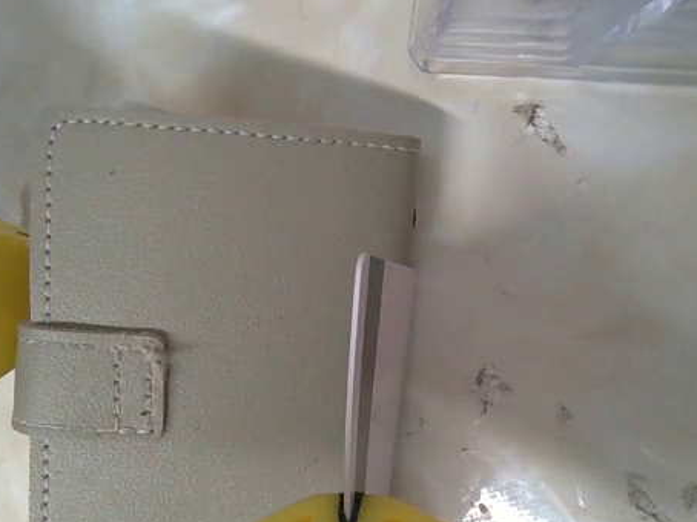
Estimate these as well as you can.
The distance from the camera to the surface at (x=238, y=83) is 147 millimetres.
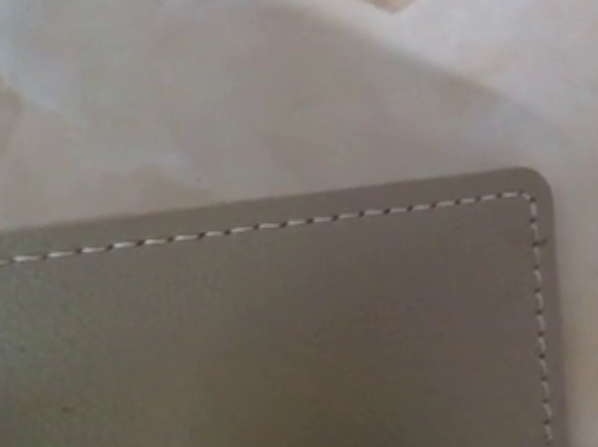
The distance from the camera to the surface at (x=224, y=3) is 119 millimetres.
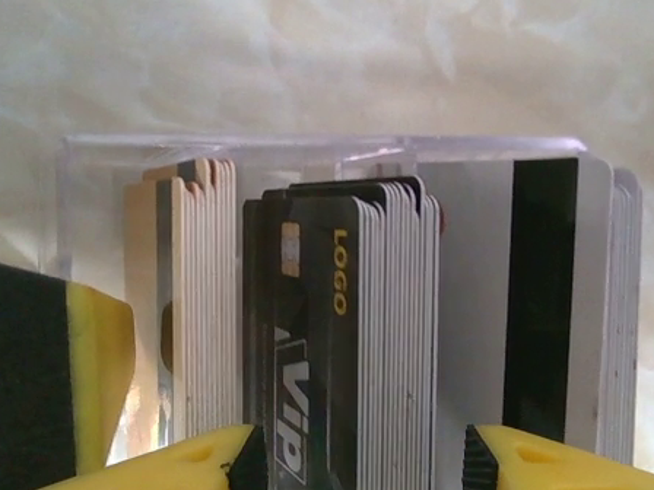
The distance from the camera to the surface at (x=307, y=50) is 161 millimetres.
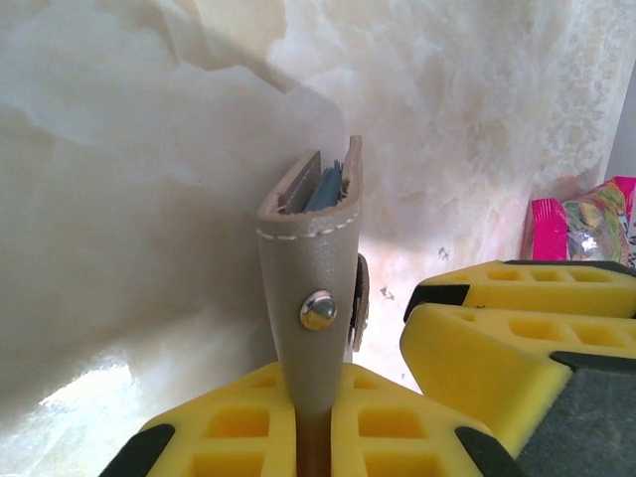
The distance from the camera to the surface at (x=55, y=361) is 88 millimetres.
